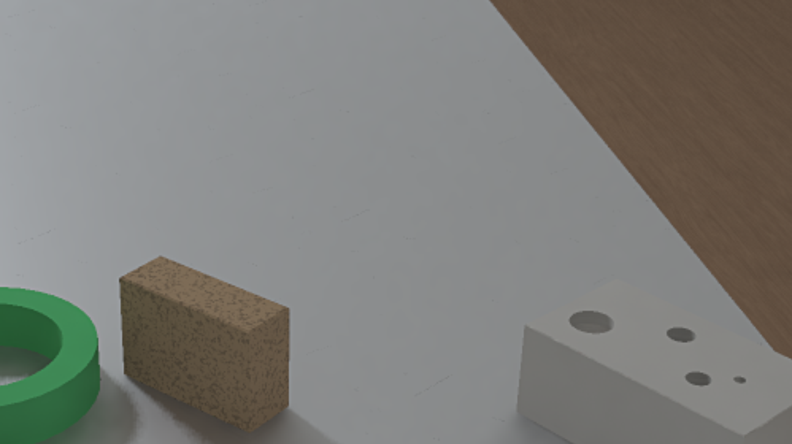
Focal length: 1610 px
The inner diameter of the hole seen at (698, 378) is 1.1 cm.
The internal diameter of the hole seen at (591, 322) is 2.0 cm.
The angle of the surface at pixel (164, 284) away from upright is 89°.
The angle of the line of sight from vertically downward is 63°.
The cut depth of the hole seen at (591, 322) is 0.7 cm.
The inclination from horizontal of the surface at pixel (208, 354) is 90°.
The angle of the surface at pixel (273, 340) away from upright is 0°.
